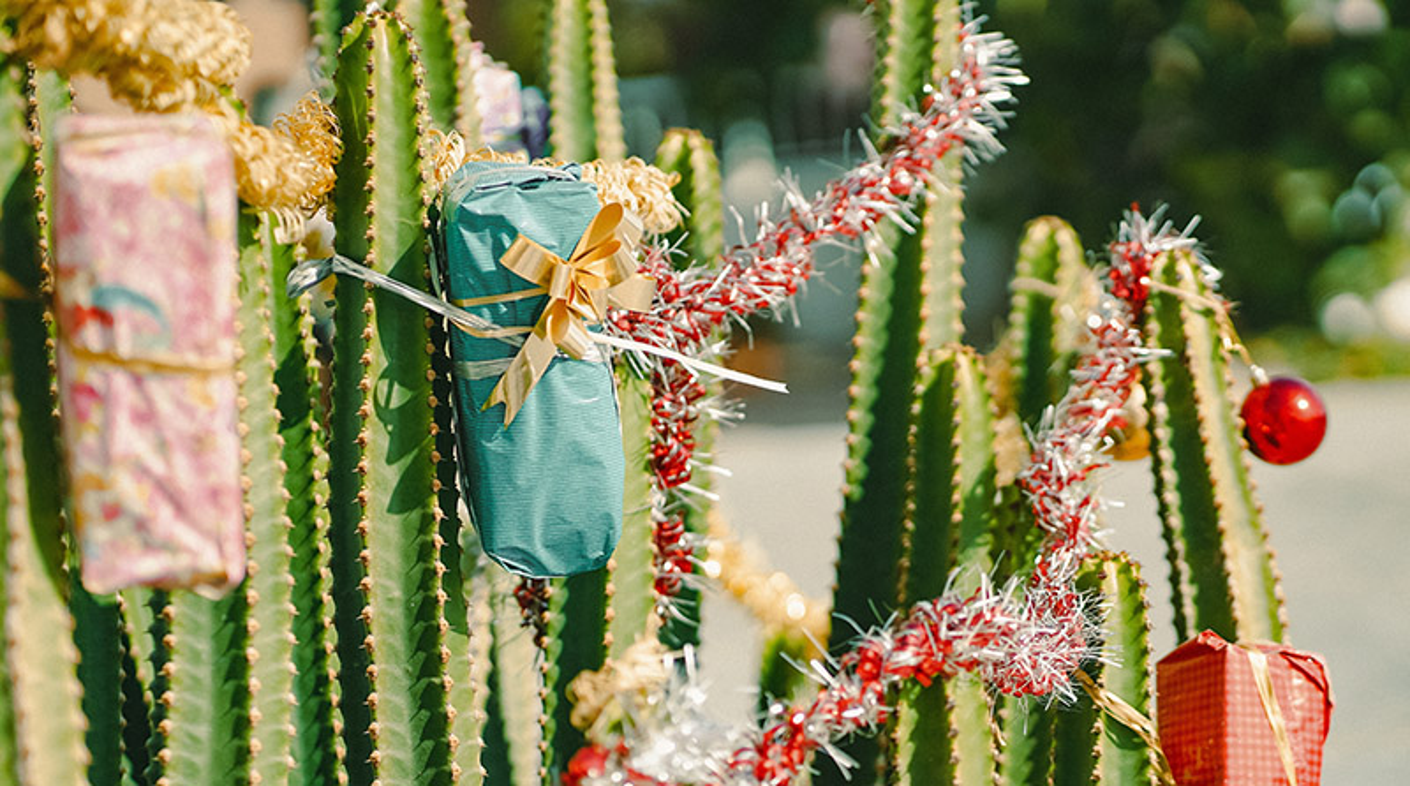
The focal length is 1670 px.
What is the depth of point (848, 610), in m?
1.025
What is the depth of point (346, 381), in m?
0.851
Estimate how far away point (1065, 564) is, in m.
0.913
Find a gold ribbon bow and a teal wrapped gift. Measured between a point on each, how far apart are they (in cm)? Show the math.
Gold ribbon bow: pixel (571, 296), depth ≈ 80.4 cm
Teal wrapped gift: pixel (536, 363), depth ≈ 79.6 cm
Difference in the image plane ≈ 3.6 cm
Depth difference = 80.4 - 79.6 = 0.8 cm
Straight-line distance = sqrt(difference in the image plane^2 + depth difference^2) = sqrt(3.6^2 + 0.8^2) = 3.7 cm
